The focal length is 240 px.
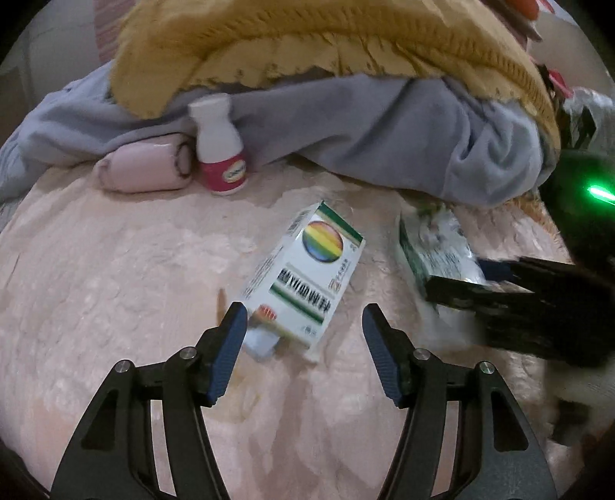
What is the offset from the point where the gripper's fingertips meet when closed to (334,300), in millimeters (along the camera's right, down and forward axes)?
(21, -2, 27)

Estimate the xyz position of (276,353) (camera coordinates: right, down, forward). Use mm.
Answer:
(-19, 71, 152)

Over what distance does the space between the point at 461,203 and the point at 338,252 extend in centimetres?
14.4

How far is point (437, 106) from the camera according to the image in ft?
0.554

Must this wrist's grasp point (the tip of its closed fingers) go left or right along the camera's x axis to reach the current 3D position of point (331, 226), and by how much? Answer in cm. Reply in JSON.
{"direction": "right", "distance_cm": 2.1}

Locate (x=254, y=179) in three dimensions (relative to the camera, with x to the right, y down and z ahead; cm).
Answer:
(-5.6, -8.1, 25.5)

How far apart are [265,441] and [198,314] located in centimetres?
10.5

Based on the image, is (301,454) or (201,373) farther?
(301,454)

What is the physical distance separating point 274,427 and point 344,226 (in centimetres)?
15.8

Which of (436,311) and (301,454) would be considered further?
(436,311)

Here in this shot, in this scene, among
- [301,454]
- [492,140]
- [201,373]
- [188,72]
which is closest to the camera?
[201,373]

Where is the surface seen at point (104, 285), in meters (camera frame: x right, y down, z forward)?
(-0.190, 0.033, 0.164)

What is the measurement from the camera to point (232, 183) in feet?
0.779

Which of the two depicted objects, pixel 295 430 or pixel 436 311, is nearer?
pixel 295 430

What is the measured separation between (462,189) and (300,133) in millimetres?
166

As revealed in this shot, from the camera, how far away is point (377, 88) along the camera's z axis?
172 mm

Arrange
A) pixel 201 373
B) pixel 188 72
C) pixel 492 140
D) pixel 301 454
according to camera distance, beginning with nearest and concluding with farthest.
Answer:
pixel 201 373 < pixel 301 454 < pixel 492 140 < pixel 188 72

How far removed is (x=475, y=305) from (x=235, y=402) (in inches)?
6.33

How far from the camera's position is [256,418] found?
12.4cm

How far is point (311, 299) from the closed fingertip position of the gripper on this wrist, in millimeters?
21

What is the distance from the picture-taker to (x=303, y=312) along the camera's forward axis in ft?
0.477

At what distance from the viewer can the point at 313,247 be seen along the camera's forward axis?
167 mm

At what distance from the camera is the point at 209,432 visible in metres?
0.113

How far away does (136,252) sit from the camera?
0.622 feet

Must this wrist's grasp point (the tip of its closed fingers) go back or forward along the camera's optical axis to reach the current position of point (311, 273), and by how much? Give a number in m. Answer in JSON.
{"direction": "forward", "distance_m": 0.028}

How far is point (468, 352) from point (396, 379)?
0.140 metres

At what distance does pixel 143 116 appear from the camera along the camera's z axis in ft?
0.630
